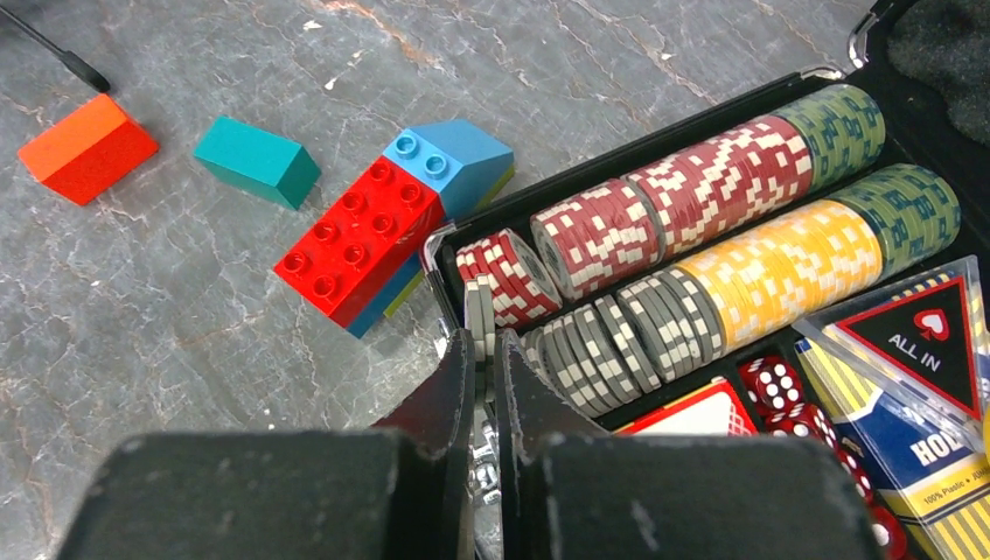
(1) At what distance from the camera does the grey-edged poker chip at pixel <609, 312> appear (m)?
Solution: Approximately 0.183 metres.
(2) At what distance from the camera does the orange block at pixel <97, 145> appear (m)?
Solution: Approximately 0.249 metres.
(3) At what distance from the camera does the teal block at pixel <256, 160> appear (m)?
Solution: Approximately 0.238 metres.
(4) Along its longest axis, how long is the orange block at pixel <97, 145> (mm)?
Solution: Approximately 51 millimetres.
